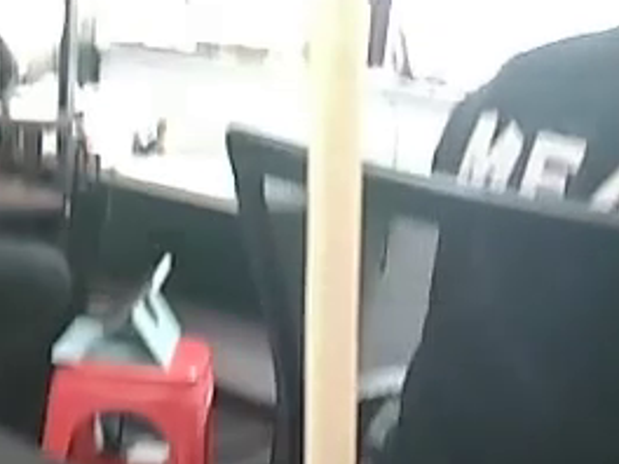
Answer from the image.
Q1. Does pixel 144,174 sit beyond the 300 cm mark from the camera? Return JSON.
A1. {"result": false}

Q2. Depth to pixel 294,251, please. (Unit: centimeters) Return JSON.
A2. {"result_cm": 78.8}

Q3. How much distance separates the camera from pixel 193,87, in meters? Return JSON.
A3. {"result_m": 2.485}

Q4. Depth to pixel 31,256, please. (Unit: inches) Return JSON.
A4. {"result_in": 61.4}

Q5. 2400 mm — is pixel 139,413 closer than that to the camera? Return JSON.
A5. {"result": true}

